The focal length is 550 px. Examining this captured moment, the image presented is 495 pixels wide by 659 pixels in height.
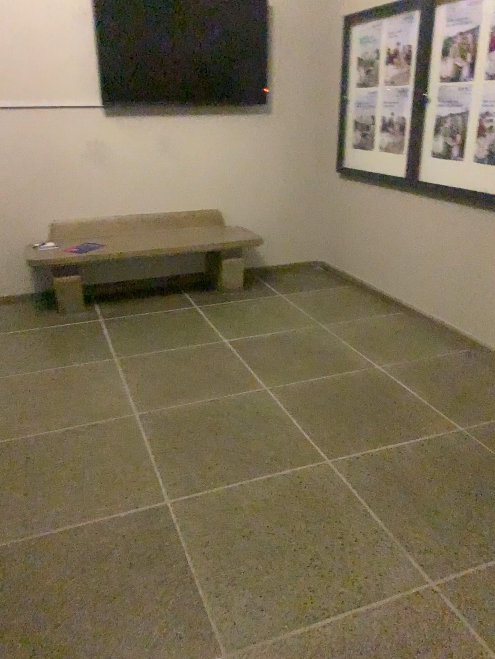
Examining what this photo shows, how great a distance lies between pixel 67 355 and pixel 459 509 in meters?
2.35

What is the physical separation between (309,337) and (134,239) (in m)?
1.53

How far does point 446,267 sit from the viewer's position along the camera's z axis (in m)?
3.44

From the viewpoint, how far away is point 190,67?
13.2 feet

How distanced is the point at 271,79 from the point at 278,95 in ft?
0.44

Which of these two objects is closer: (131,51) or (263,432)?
(263,432)

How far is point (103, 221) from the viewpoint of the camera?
4250 mm

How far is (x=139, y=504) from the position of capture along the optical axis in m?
2.08

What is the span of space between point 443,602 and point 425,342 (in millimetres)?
2028

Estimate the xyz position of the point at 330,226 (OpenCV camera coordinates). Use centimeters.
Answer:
(74, -85, 486)

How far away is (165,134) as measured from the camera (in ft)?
13.8

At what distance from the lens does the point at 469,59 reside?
3037 mm

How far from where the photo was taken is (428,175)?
11.5 ft

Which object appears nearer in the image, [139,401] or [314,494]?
[314,494]

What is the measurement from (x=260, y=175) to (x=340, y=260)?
101 centimetres

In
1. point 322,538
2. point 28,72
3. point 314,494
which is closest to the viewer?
point 322,538

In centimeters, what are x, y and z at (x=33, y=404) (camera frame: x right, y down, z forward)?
(-109, 42, 279)

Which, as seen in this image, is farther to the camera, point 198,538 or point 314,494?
point 314,494

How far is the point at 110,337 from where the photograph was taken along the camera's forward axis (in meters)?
3.61

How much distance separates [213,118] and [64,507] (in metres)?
3.22

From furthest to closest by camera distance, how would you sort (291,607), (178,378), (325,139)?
(325,139) > (178,378) > (291,607)

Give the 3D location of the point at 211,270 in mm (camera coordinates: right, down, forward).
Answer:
(-288, -428, 4496)

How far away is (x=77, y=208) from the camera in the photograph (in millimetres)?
4156
